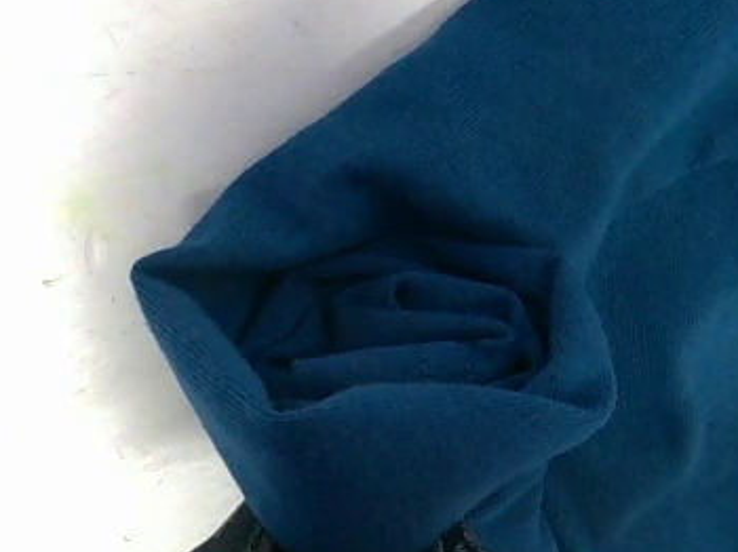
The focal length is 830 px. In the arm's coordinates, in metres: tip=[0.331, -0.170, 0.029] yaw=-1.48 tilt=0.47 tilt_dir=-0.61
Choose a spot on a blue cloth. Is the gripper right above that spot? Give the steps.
Blue cloth: pixel (545, 298)
Where the gripper would land: (360, 495)
Offset right in the image ≈ 0.033 m
Offset up in the image ≈ 0.034 m
Image right, in the arm's axes = (cos(yaw), sin(yaw)) = (cos(-1.48), sin(-1.48)) = (0.091, -0.996)
Image up, in the arm's axes = (-sin(yaw), cos(yaw)) = (0.996, 0.091)
Move = offset right × image right + offset up × image up = 0.033 × (0.091, -0.996) + 0.034 × (0.996, 0.091) = (0.037, -0.030) m
New position = tip + move = (0.331, -0.170) + (0.037, -0.030) = (0.368, -0.200) m
Length of the move = √(0.037² + (-0.030)²) = 0.048 m
Lined up (within 0.02 m)? 0.048 ≥ 0.02, so no
